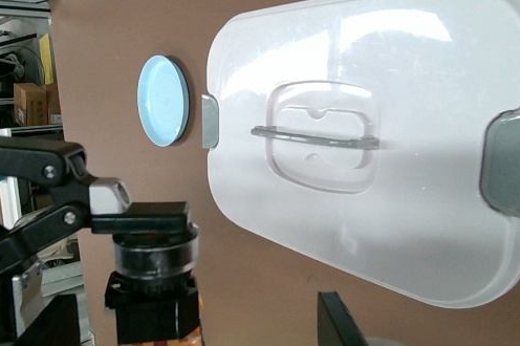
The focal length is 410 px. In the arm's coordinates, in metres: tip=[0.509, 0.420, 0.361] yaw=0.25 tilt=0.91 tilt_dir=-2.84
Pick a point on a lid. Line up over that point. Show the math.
Lid: pixel (359, 104)
Where the gripper would land: (197, 300)
Error right in the image ≈ -0.068 m (measured parallel to the ground, though from here the point appears right of the landing spot)
Error up in the image ≈ 0.070 m
Image right, in the arm's axes = (cos(yaw), sin(yaw)) = (cos(0.25), sin(0.25)) = (0.969, 0.247)
Image up, in the arm's axes = (-sin(yaw), cos(yaw)) = (-0.247, 0.969)
Move = error right × image right + error up × image up = -0.068 × (0.969, 0.247) + 0.070 × (-0.247, 0.969) = (-0.083, 0.051) m
Target = tip + move = (0.509, 0.420) + (-0.083, 0.051) = (0.426, 0.471) m
Length of the move = √((-0.083)² + 0.051²) = 0.097 m
Already lined up (within 0.02 m)? 0.097 ≥ 0.02, so no
